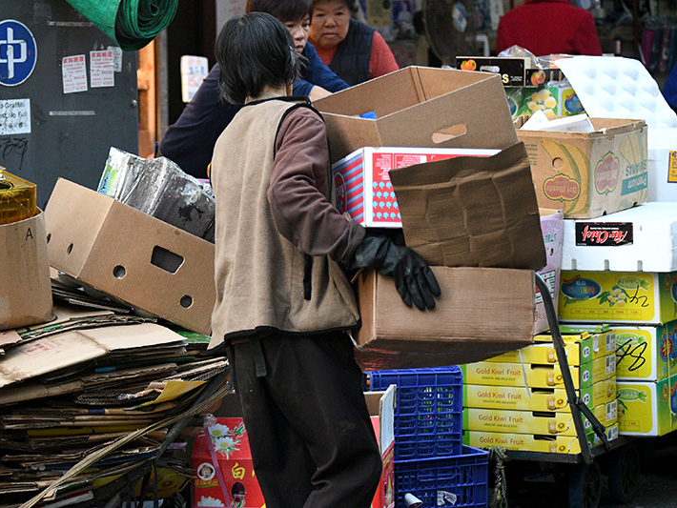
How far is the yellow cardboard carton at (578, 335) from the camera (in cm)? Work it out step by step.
Edges: (534, 342), (616, 343)
True size ≈ 33.3 cm
Apparent size = sqrt((616 - 534)^2 + (343 - 342)^2) = 82 px
Focal length ≈ 2150 px
Depth = focal length * true size / apparent size = 2150 * 33.3 / 82 = 873.1 cm
